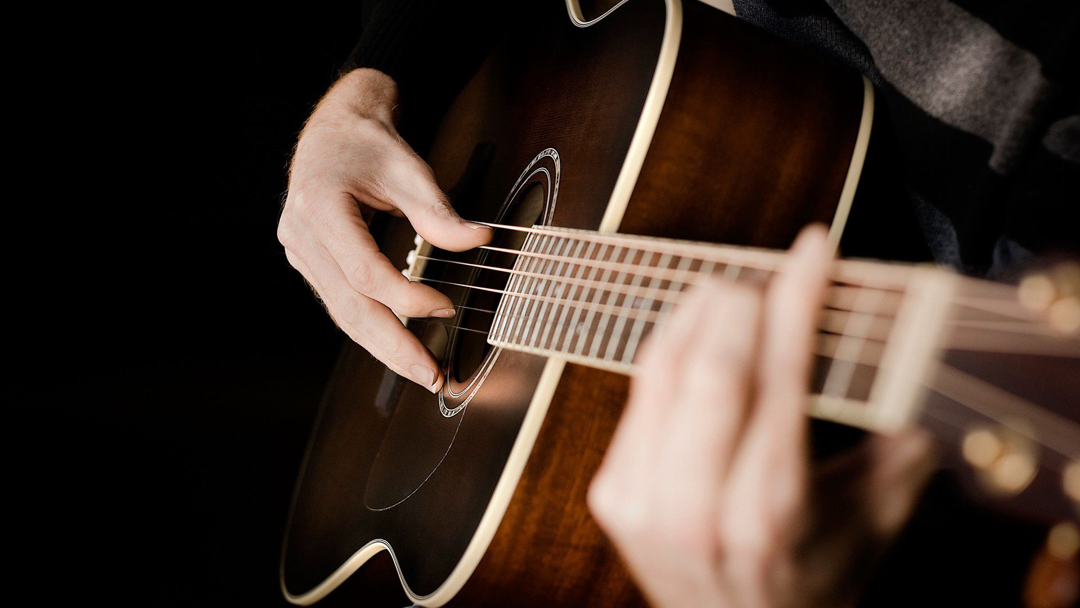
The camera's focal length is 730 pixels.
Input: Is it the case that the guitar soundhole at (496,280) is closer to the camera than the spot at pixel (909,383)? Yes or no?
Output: No.
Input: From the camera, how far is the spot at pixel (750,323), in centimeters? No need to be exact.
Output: That's 17cm.
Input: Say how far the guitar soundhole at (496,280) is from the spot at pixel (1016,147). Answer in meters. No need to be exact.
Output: I get 0.20m.
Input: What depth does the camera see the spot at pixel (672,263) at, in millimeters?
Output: The spot at pixel (672,263) sits about 223mm away.
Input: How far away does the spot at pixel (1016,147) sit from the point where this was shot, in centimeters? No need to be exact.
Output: 24cm from the camera.
